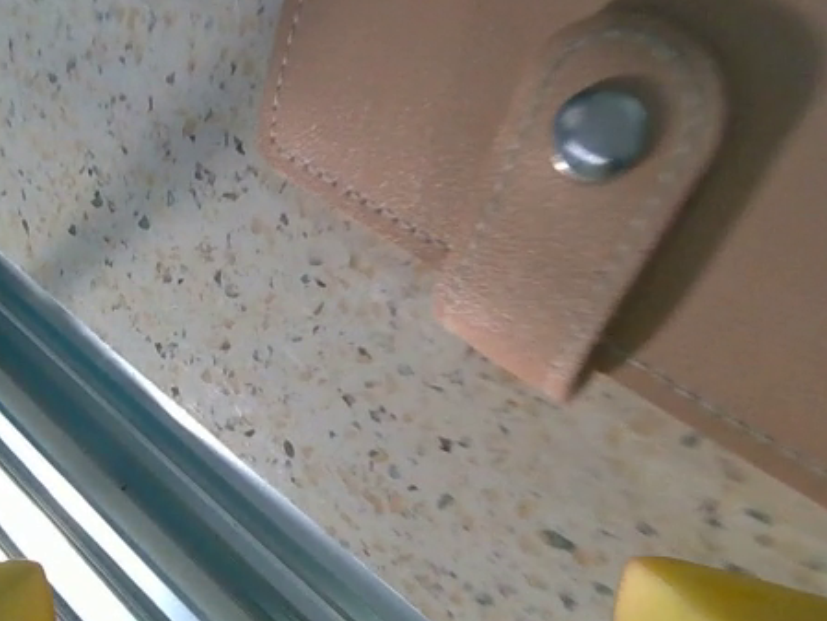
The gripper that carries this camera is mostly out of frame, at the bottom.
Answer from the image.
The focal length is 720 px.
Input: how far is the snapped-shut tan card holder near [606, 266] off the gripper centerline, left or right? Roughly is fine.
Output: My estimate is 3 centimetres to the right.
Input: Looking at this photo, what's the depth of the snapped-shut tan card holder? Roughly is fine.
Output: 8 centimetres from the camera.
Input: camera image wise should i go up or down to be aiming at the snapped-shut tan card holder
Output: Looks like up.
